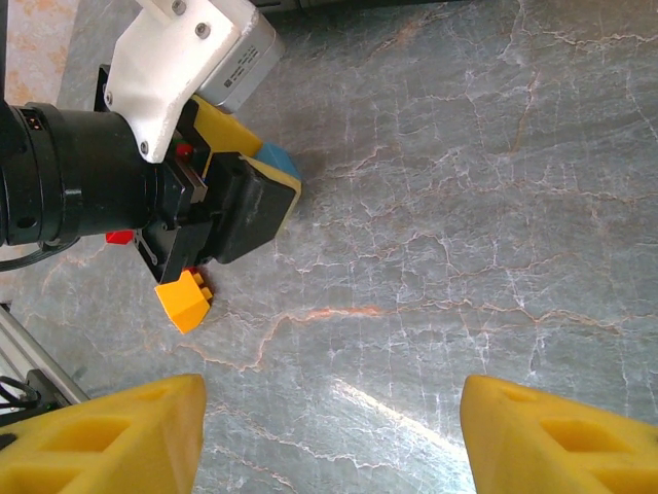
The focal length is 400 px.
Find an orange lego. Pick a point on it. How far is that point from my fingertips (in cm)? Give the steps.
Where the fingertips would meet: at (334, 395), depth: about 9.3 cm
Orange lego: at (183, 301), depth: about 30.1 cm
Forward = object depth - fingertip depth = 30.1 - 9.3 = 20.8 cm
Right of the fingertips: about -11.3 cm
Down from the fingertips: about 0.8 cm
Distance = sqrt(forward^2 + right^2 + down^2) = sqrt(20.8^2 + (-11.3)^2 + 0.8^2) = 23.7 cm
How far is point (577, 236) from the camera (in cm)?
17.6
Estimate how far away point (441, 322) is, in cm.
20.7
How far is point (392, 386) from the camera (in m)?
0.22
